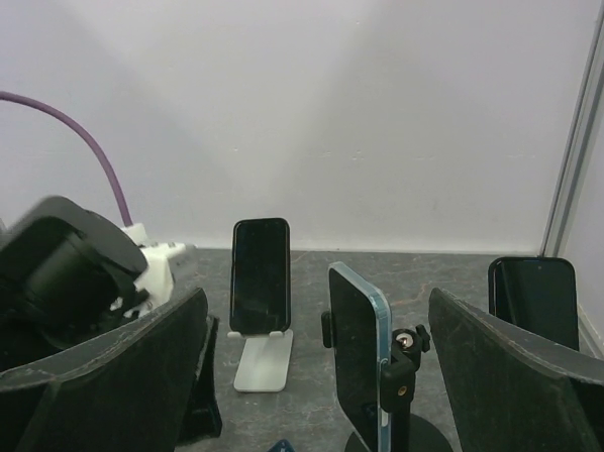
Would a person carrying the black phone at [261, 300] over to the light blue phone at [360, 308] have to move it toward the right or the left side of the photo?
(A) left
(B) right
B
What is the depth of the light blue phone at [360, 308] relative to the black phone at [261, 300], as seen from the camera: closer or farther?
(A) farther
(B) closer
B
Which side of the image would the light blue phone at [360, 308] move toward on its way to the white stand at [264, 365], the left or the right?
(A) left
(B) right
A
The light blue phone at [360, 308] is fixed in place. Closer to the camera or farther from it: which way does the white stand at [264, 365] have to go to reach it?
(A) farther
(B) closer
B
